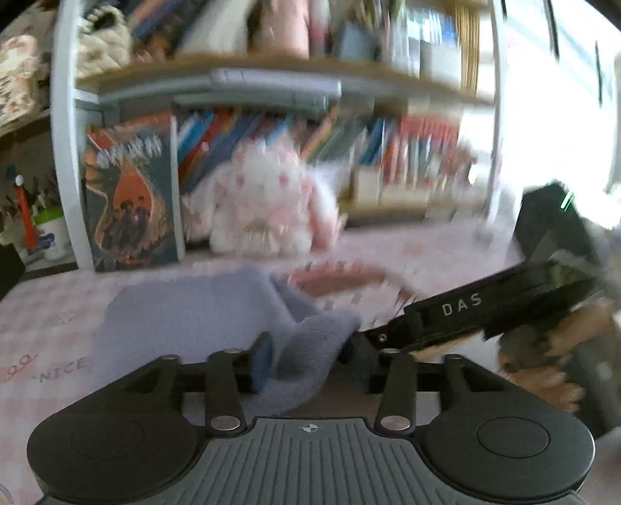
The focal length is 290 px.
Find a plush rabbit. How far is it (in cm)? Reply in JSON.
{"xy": [262, 204], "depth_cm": 40.5}
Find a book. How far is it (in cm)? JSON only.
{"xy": [130, 160], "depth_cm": 35.7}
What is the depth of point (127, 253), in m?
0.385
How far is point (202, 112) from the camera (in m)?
0.453
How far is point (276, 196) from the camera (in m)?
0.403
